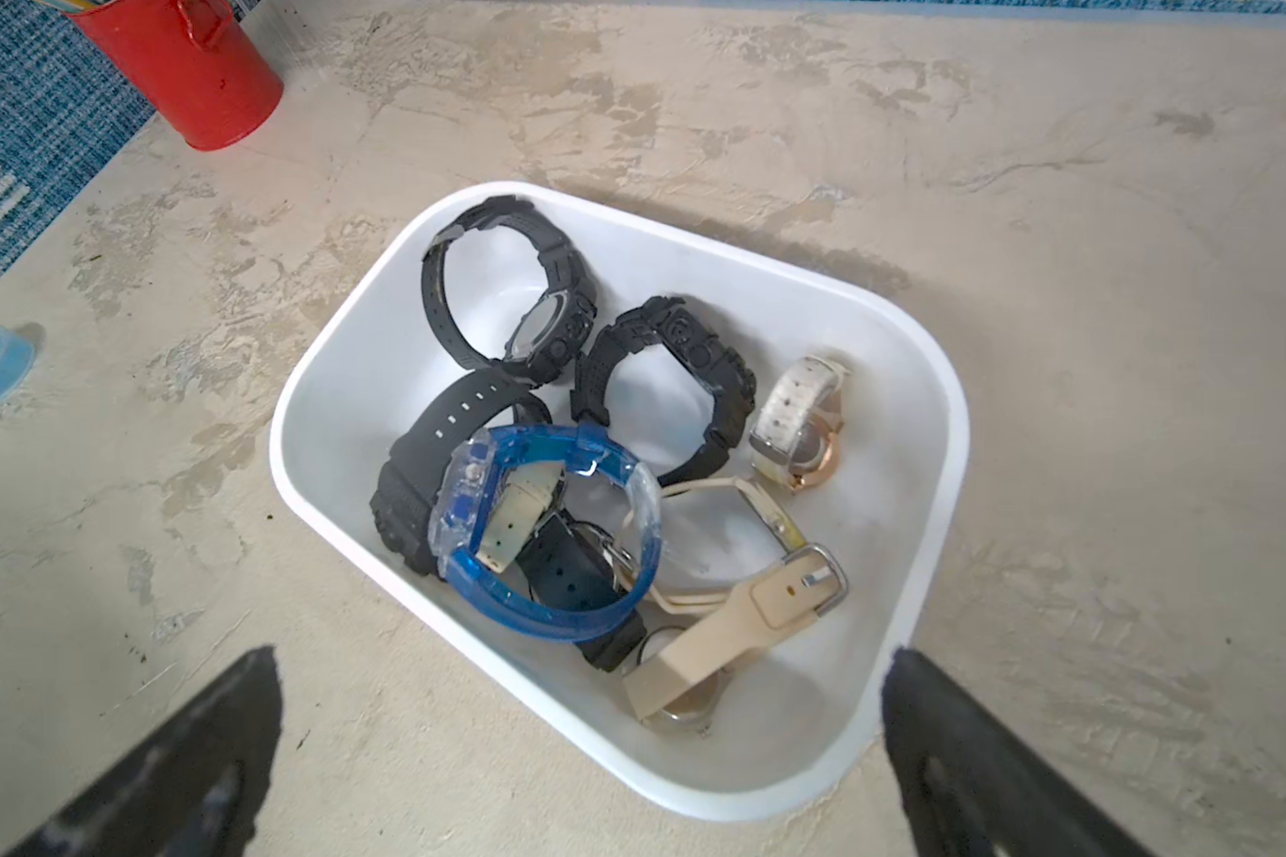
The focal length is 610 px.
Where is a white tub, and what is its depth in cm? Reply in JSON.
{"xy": [880, 494], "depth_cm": 24.0}
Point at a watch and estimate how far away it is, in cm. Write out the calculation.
Location: (553, 327)
Opposite edges: (449, 353), (565, 237)
Size in pixels = √((565 − 449)² + (353 − 237)²) = 164 px
Real size ≈ 7.8 cm
Depth = focal length × real size ÷ size in pixels = 610 × 7.8 ÷ 164 = 29.0 cm
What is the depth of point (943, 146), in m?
0.326
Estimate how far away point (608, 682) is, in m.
0.222
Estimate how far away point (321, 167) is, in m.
0.458
